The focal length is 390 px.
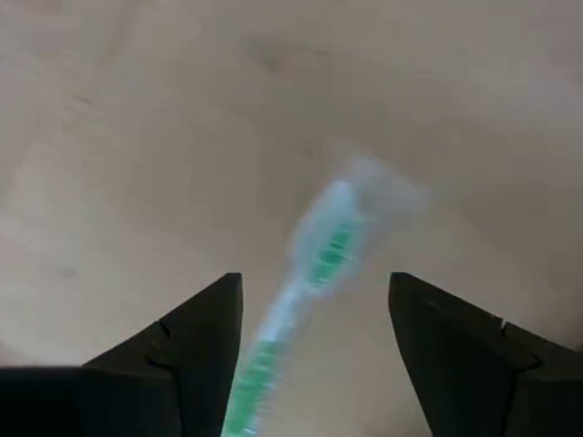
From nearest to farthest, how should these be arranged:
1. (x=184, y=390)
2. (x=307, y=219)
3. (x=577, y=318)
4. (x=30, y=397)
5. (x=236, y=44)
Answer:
1. (x=30, y=397)
2. (x=184, y=390)
3. (x=236, y=44)
4. (x=307, y=219)
5. (x=577, y=318)

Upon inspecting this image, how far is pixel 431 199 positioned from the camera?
0.431 ft

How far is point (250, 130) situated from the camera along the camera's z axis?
0.387ft

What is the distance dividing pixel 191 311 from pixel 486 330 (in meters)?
0.06

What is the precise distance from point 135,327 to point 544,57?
0.16m

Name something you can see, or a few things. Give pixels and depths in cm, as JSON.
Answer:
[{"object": "wooden bench", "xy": [69, 145], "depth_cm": 11.7}, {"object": "green-handled toothbrush", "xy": [320, 262], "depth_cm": 14.0}]

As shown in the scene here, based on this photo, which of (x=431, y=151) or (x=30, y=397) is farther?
(x=431, y=151)

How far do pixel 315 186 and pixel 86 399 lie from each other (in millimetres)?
100

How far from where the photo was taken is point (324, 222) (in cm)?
13.3

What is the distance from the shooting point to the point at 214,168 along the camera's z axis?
4.84 inches

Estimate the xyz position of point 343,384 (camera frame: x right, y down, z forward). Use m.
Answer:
(0.022, 0.072, 0.170)

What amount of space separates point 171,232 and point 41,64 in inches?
2.43

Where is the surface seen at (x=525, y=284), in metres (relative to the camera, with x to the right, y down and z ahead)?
(0.088, 0.025, 0.149)

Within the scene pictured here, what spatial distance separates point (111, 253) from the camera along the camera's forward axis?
0.14 m

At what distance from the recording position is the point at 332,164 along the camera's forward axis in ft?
0.41

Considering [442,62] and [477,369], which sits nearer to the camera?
[477,369]

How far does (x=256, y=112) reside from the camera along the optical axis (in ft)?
0.38

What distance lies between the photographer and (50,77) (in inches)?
4.25
